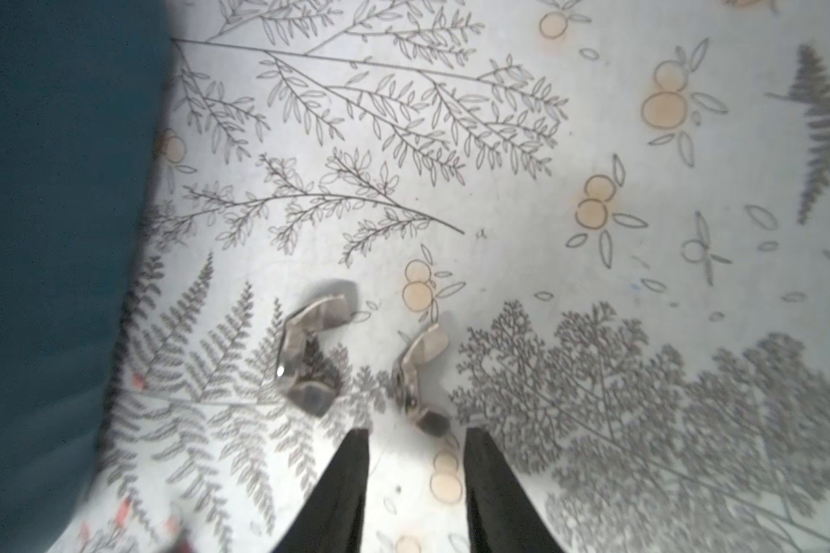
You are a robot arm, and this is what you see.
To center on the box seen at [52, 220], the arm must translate left.
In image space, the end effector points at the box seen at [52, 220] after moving up.
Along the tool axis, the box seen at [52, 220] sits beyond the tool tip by 1.8 cm.
